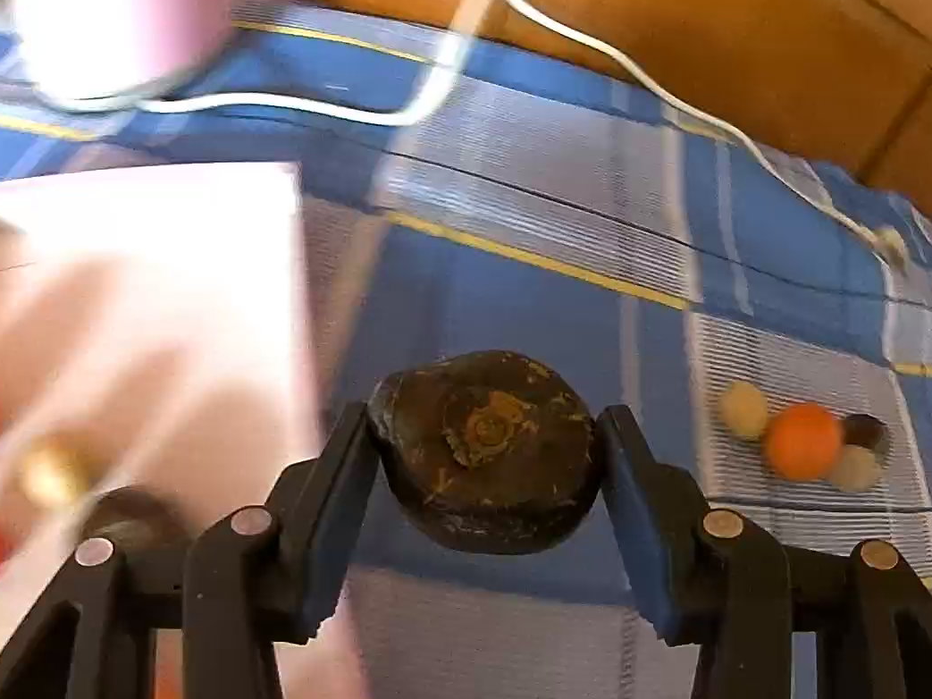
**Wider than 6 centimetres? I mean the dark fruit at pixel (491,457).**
no

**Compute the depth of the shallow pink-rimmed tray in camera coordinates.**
19.1 centimetres

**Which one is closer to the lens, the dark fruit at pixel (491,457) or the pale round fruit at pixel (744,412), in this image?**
the dark fruit

